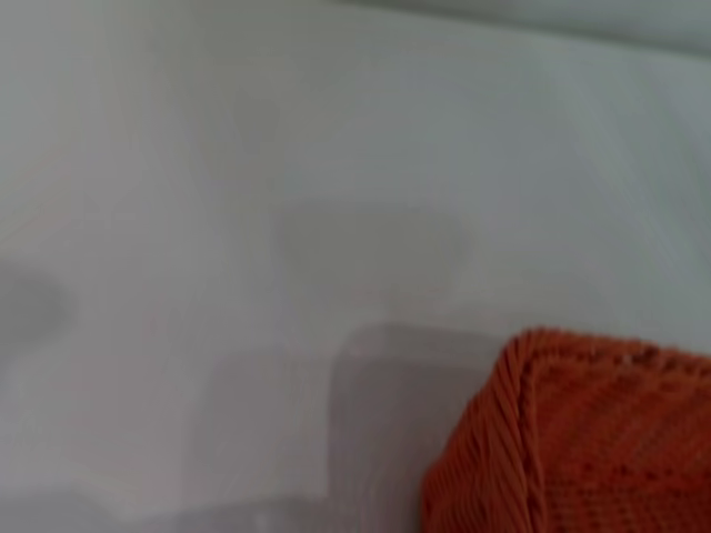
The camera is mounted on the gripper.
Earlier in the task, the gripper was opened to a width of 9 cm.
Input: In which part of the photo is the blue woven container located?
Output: The woven container is in the lower right corner, but it is orange-red rather than blue.
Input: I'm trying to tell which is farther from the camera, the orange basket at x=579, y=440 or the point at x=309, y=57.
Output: From the camera's viewpoint, the farther of the orange basket at x=579, y=440 and the point at x=309, y=57 is the point at x=309, y=57.
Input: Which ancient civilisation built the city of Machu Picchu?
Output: The Inca civilisation
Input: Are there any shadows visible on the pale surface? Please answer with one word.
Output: Yes
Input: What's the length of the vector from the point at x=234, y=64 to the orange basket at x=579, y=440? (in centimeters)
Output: The real-world distance between the point at x=234, y=64 and the orange basket at x=579, y=440 is approximately 25.1cm.
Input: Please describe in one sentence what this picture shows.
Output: The picture shows part of an orange-red woven basket at the lower right, against a pale, blurry surface with soft grey shadows.
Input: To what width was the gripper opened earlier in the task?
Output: The gripper was opened to a width of 9 cm.
